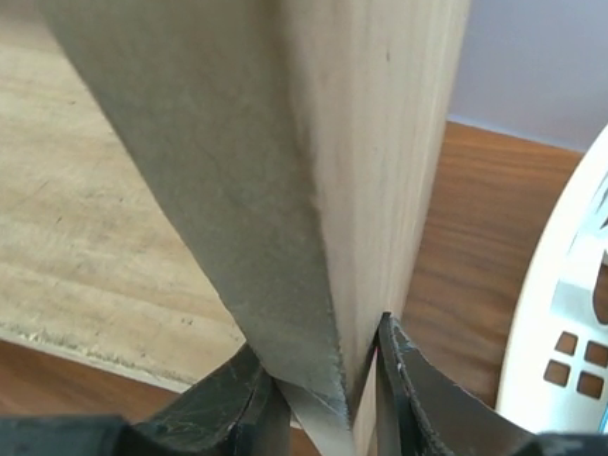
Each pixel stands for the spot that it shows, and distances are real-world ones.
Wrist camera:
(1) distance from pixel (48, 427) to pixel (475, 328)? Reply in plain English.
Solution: The distance from pixel (48, 427) to pixel (475, 328) is 14.3in.
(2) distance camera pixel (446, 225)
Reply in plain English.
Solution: The camera is separated from pixel (446, 225) by 15.8in.
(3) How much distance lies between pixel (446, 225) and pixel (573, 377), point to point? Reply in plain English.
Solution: Measured point to point, pixel (446, 225) and pixel (573, 377) are 5.3in apart.
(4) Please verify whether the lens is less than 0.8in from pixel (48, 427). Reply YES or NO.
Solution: NO
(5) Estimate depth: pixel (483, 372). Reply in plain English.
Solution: From the lens, pixel (483, 372) is about 13.9in away.
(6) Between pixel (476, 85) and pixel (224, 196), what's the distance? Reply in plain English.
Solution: Pixel (476, 85) and pixel (224, 196) sit about 15.6in from each other.
